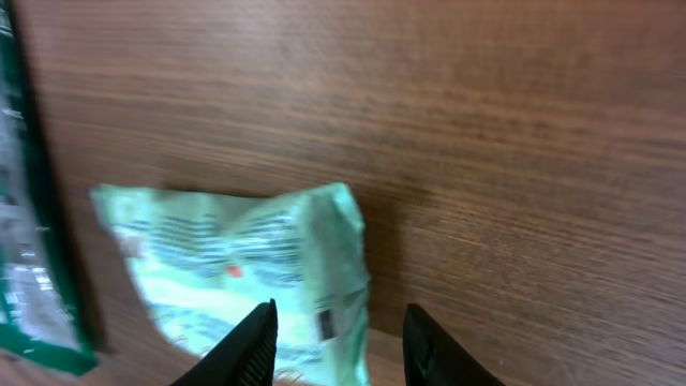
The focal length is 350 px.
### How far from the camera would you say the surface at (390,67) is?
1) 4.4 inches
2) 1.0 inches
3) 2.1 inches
1

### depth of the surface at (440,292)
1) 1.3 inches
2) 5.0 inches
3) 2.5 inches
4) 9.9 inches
2

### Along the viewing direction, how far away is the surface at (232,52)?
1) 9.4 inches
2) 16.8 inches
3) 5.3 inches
3

